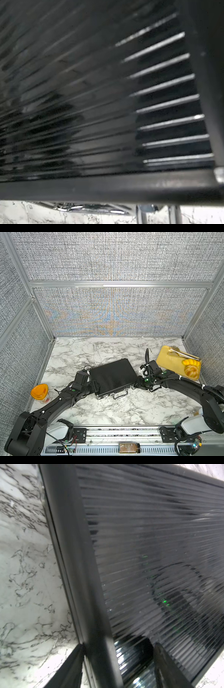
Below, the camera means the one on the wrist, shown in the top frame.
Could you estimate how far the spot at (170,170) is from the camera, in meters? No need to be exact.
0.07 meters
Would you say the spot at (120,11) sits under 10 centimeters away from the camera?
yes
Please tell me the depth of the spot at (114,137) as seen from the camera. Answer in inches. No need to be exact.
3 inches
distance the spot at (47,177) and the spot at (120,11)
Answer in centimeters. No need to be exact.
8 centimeters
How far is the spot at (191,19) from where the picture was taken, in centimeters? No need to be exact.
6 centimeters
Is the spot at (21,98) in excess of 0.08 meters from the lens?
yes
